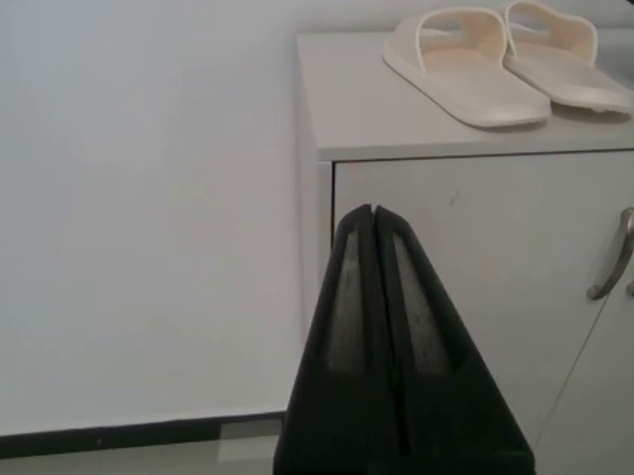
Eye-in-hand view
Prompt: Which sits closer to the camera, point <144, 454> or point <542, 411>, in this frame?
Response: Point <542, 411>.

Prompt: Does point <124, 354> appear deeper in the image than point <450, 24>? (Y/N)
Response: Y.

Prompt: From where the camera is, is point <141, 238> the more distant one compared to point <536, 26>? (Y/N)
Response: Y.

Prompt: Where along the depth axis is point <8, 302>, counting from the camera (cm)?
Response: Roughly 78.7 centimeters.

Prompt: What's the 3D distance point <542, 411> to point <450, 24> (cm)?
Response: Roughly 46.5 centimeters.

